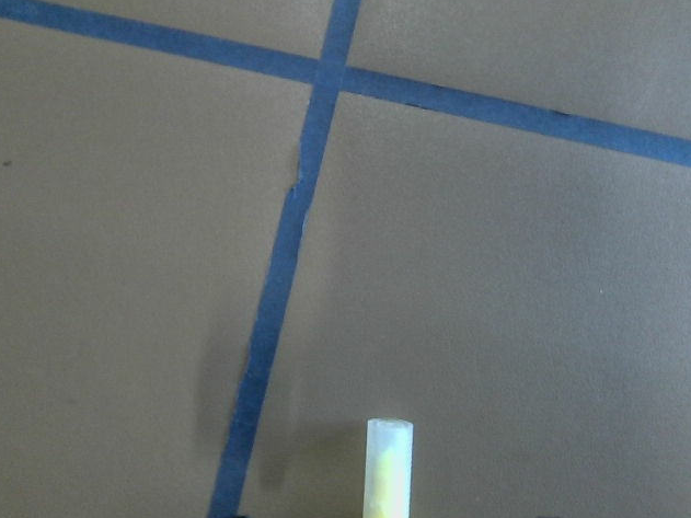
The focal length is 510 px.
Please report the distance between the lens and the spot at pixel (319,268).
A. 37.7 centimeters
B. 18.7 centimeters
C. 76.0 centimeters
B
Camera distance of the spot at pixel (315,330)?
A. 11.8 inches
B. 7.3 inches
B
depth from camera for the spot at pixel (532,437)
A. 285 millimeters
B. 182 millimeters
B
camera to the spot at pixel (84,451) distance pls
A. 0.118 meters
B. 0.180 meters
B
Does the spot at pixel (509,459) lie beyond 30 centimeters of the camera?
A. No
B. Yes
A
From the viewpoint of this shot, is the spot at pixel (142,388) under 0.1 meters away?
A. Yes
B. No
B
